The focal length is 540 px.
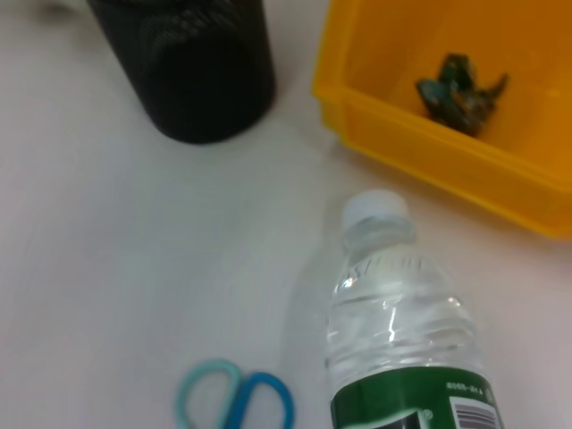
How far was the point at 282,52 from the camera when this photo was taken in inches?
13.22

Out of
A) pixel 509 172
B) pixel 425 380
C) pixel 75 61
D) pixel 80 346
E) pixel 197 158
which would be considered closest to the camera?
pixel 425 380

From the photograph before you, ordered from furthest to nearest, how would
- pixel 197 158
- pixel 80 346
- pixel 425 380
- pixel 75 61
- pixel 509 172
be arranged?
pixel 75 61
pixel 197 158
pixel 80 346
pixel 509 172
pixel 425 380

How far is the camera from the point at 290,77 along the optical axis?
1.068 feet

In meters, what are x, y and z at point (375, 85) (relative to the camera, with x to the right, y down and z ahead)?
(0.044, -0.068, 0.282)

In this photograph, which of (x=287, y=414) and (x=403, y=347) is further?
(x=287, y=414)

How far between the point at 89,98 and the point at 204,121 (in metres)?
0.089

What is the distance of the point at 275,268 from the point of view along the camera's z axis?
26.8cm

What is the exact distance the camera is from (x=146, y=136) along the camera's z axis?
31.5 cm

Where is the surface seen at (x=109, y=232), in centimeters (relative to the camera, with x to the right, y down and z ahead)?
(-9.6, 0.9, 28.7)

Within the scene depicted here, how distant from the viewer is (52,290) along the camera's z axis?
0.274m

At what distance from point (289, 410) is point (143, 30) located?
6.82 inches

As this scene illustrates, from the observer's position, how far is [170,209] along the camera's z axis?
0.290 meters

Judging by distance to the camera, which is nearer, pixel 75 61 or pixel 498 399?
pixel 498 399

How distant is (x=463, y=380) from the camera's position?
16.9cm

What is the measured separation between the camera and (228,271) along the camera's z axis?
270mm

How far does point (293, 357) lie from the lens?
0.247m

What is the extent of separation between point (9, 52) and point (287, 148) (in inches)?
8.09

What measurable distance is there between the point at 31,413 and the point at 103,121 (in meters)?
0.165

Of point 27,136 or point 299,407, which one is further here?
point 27,136

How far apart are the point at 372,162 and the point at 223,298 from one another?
107 millimetres

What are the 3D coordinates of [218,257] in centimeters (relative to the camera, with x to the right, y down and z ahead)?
(-3.7, 2.1, 27.4)

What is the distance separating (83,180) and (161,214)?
53 millimetres
